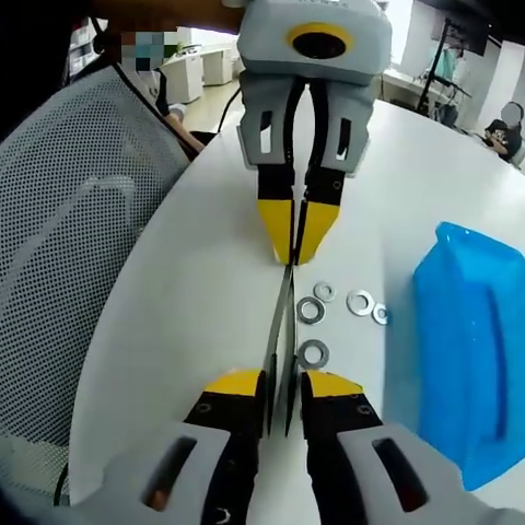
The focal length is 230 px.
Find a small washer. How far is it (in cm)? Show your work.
Position in the image: (304, 301)
Endpoints: (296, 310), (325, 310)
Apparent span = 325 - 296 = 29 px
Actual span ≈ 1.9 cm
Depth = focal length × actual span / apparent span = 230 × 1.9 / 29 = 15.1 cm
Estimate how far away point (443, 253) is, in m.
0.12
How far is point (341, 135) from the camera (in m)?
0.12
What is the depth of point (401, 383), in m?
0.12
